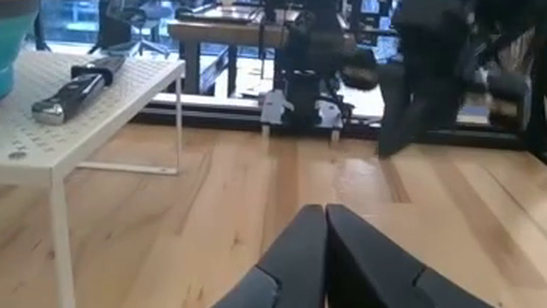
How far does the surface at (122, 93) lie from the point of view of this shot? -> Around 0.411 m.
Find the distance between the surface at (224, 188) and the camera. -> Around 0.569 m.
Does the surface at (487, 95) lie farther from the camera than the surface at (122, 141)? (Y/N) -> N.
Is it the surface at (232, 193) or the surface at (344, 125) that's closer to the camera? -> The surface at (232, 193).
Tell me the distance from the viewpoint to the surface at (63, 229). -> Around 0.277 m.
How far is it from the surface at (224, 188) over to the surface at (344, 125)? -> Around 0.269 m.
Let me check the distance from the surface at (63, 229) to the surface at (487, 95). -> Around 0.335 m.
